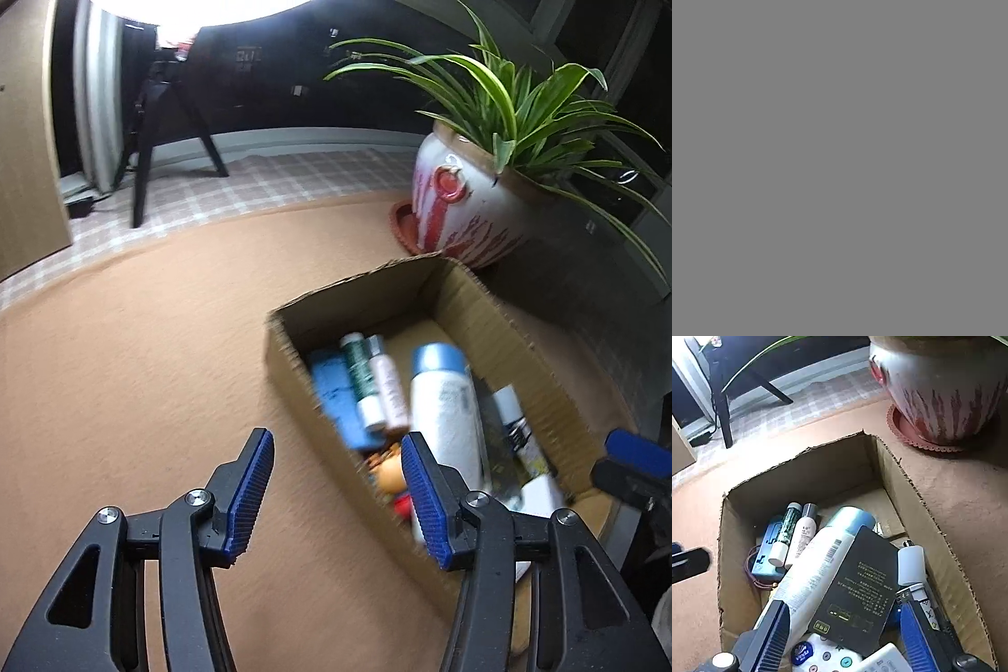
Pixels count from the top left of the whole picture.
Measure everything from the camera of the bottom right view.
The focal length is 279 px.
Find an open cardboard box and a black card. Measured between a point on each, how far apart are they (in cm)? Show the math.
Open cardboard box: pixel (890, 465), depth ~ 24.7 cm
Black card: pixel (858, 592), depth ~ 20.8 cm
Difference across the image ~ 11.2 cm
Depth difference = 24.7 - 20.8 = 3.9 cm
Distance = sqrt(difference across the image**2 + depth difference**2) = sqrt(11.2**2 + 3.9**2) = 11.9 cm
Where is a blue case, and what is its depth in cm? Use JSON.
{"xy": [765, 555], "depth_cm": 27.4}
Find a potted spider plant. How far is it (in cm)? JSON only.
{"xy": [941, 376], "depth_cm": 20.9}
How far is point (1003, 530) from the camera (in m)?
0.23
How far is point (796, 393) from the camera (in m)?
0.51
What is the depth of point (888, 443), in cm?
34.1
